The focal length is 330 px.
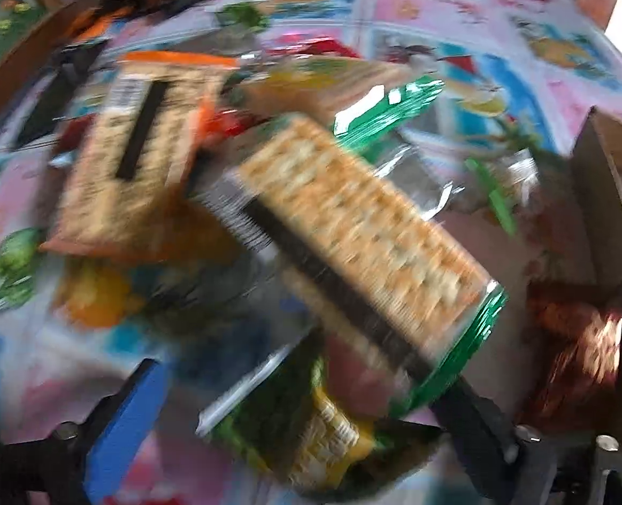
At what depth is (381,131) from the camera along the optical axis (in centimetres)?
12.2

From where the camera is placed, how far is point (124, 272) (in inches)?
5.59

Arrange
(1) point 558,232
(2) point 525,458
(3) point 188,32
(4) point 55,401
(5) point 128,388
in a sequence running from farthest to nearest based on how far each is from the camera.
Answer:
1. (3) point 188,32
2. (1) point 558,232
3. (4) point 55,401
4. (5) point 128,388
5. (2) point 525,458

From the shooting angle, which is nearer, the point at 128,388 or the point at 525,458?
the point at 525,458

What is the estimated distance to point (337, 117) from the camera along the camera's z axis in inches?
4.52

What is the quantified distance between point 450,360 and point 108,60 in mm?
391

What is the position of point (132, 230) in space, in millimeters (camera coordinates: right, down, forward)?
(-76, -10, 126)

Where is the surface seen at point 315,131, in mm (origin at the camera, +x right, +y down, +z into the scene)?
(2, -41, 106)

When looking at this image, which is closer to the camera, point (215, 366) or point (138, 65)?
point (215, 366)

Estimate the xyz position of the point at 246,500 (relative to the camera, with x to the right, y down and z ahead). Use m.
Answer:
(-0.023, 0.093, 0.096)

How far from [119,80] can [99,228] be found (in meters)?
0.08

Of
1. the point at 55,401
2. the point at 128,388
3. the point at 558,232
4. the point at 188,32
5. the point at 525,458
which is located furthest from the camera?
the point at 188,32

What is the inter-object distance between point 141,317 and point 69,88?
0.888ft

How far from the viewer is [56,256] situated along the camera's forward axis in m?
0.15

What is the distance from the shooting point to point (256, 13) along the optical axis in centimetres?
21.0

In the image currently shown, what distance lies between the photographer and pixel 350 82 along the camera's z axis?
0.13m

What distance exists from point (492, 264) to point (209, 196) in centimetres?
11.9

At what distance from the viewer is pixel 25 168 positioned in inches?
7.77

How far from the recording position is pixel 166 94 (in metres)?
0.14

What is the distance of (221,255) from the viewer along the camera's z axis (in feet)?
0.47

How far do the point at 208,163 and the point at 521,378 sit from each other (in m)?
0.18

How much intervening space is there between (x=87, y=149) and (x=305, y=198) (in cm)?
11.6

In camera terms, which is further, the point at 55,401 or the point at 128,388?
the point at 55,401
